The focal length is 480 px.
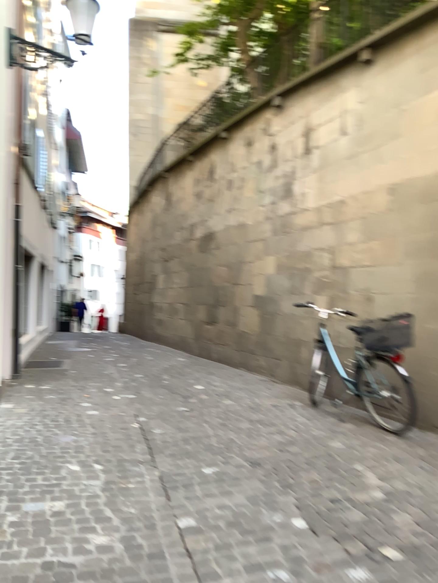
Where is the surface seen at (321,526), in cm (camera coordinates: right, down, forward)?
(57, 132, 266)

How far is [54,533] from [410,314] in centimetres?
352

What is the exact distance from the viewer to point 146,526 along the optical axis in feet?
8.71

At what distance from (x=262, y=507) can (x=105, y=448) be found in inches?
60.9

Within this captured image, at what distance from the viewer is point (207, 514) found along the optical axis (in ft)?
9.23

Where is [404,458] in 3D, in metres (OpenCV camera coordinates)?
(1.42, 1.33, 3.71)

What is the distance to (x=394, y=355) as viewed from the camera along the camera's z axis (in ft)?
14.0

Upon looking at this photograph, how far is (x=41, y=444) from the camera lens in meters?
3.87

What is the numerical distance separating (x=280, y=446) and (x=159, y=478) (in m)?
1.12

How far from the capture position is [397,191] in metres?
4.81

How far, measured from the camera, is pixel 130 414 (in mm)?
4934

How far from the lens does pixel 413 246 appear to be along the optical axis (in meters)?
4.59

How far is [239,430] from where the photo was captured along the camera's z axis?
4441 mm

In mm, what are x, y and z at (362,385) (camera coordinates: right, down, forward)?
(1377, 951, 4613)

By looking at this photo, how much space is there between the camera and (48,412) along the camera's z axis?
4766mm

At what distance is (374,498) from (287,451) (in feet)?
3.18
